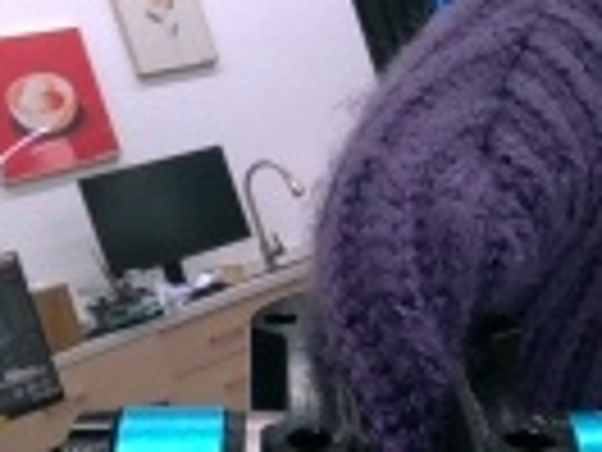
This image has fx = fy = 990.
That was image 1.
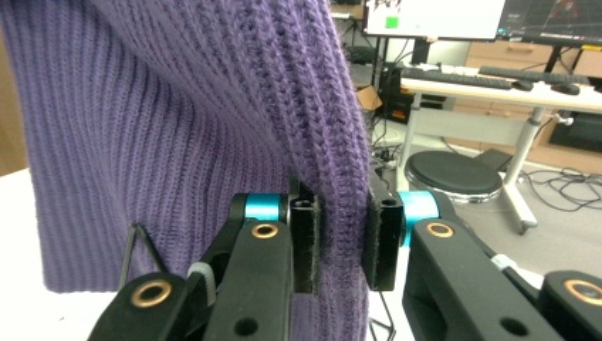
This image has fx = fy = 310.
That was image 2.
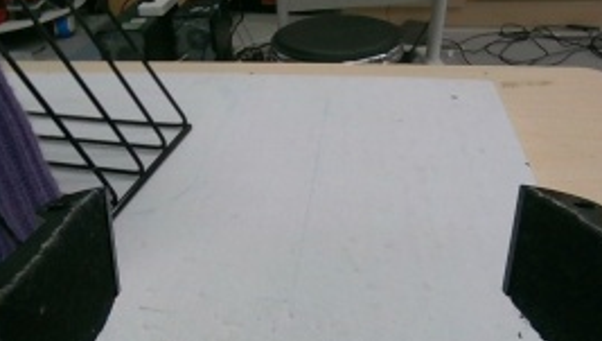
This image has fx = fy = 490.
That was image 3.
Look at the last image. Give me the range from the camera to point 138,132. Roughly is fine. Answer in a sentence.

In camera coordinates, point 138,132 has a depth of 1 foot.

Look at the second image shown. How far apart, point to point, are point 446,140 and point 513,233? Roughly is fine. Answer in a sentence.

Measured in 3D, the distance from point 446,140 to point 513,233 is 3 feet.

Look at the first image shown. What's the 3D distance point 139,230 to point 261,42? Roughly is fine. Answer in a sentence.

Measured point to point, point 139,230 and point 261,42 are 3 feet apart.

